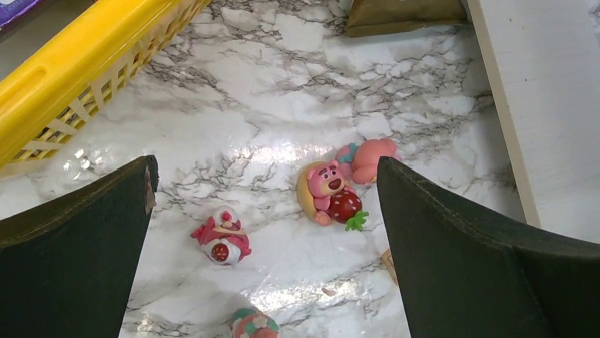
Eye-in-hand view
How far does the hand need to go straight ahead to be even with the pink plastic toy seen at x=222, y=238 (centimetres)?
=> 4.3 cm
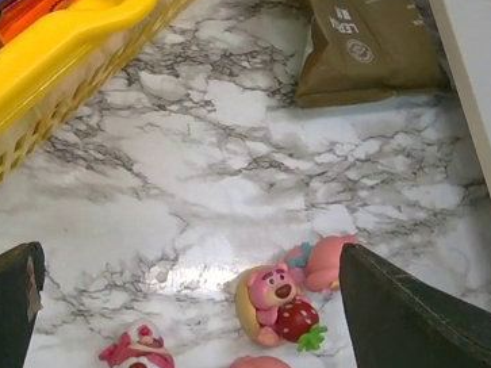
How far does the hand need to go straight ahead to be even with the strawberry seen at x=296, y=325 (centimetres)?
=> 8.3 cm
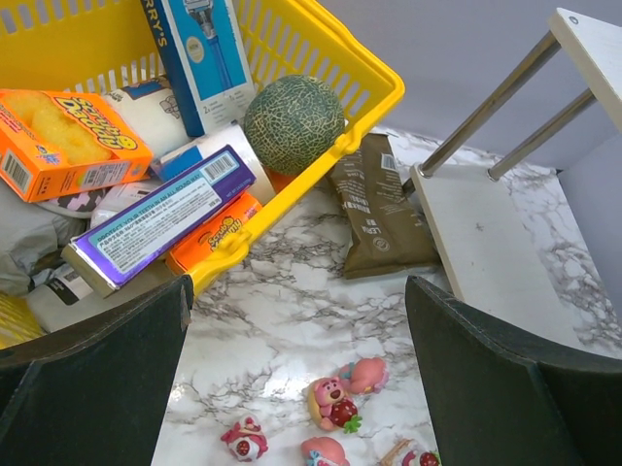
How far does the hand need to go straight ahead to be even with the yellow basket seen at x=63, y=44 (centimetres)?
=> 32.5 cm
